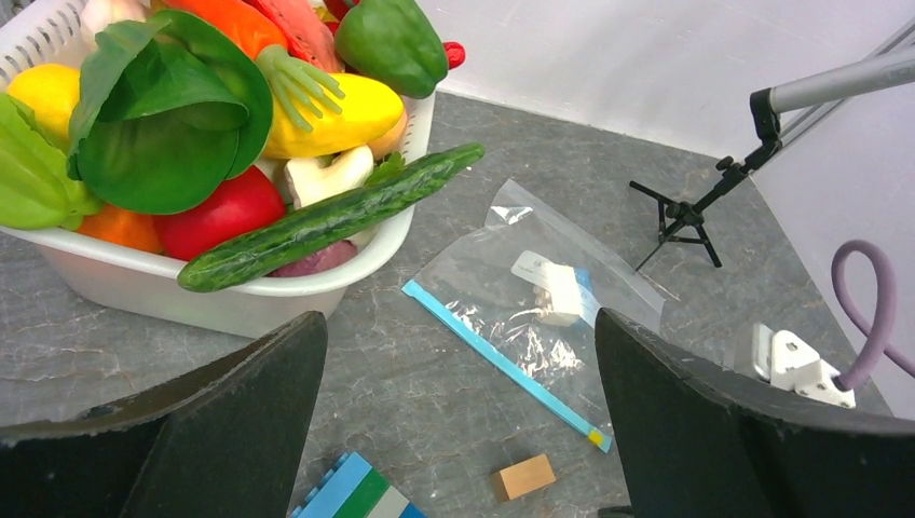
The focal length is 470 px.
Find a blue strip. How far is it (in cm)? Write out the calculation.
Location: (411, 288)
Endpoints: (406, 284), (609, 447)
Span in pixels = √((609 − 406)² + (447 − 284)²) = 260 px
True span ≈ 26.7 cm
Distance from the camera = focal length × true span ÷ span in pixels = 470 × 26.7 ÷ 260 = 48.3 cm
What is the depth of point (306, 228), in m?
0.290
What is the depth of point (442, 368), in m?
0.458
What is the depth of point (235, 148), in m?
0.271
